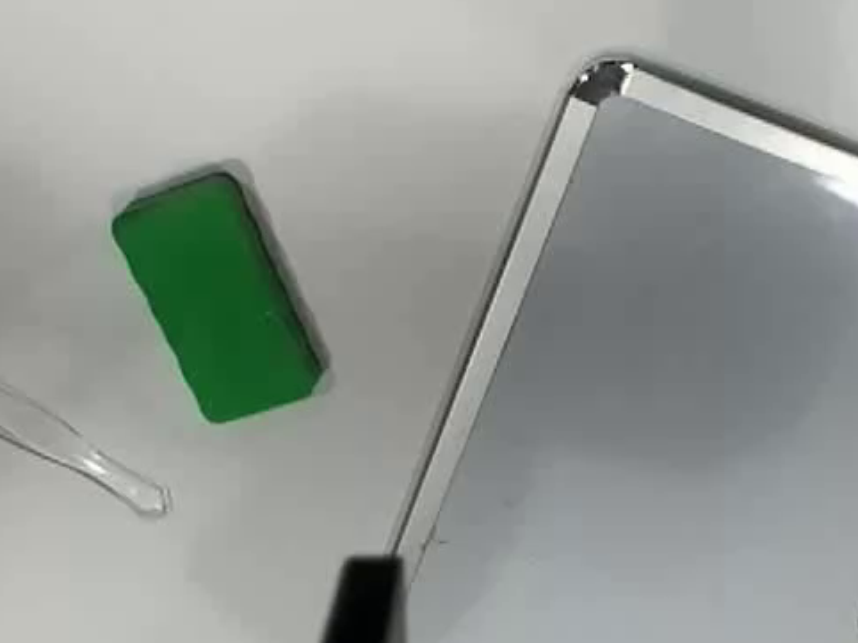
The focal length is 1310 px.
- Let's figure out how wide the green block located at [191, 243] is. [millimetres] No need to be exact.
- That'd be about 57 mm.
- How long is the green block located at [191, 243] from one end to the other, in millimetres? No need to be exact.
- Around 103 mm long.
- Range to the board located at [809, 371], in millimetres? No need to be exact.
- About 574 mm.
